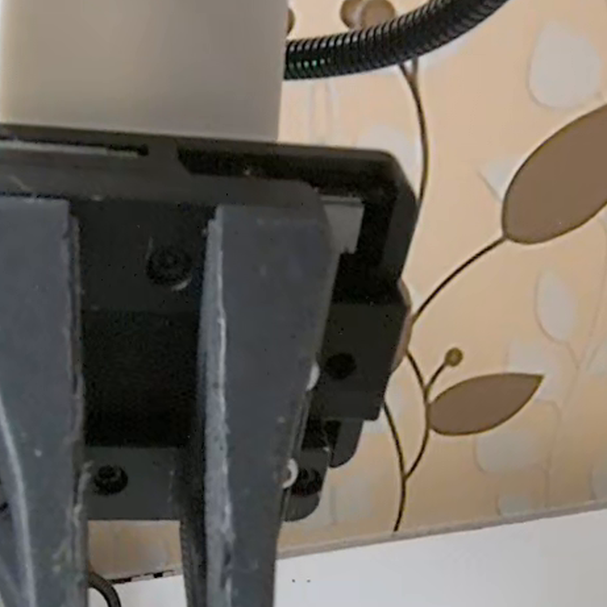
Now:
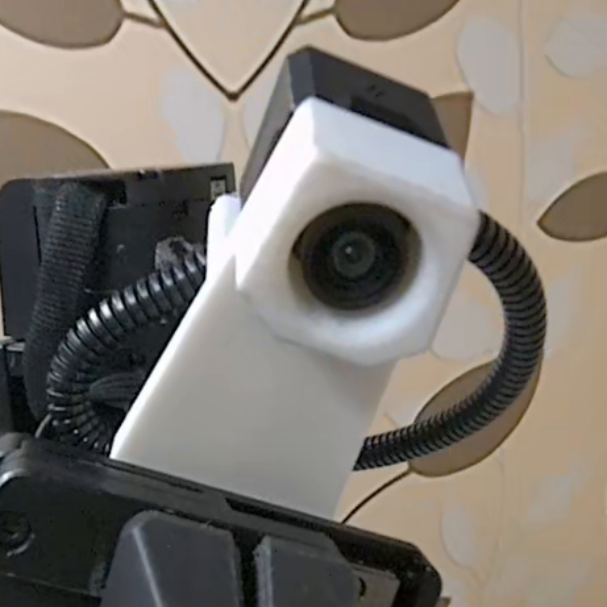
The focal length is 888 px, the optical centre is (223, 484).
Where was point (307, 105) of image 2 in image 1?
moved
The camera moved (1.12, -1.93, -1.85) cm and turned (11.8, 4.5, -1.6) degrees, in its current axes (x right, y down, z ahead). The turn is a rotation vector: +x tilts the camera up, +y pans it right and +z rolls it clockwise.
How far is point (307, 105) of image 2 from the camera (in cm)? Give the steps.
Same point in image 1: it moved, so can't triangulate
Estimated depth ≈ 14.4 cm
